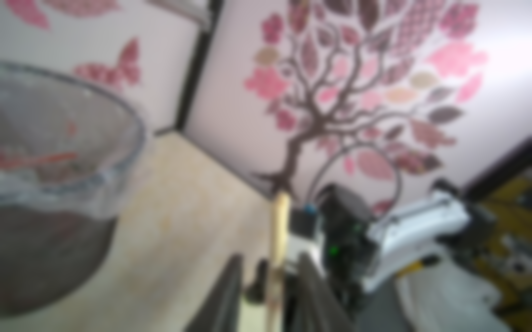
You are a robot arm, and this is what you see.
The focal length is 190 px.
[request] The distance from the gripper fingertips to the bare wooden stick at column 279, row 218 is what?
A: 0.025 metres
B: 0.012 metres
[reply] A
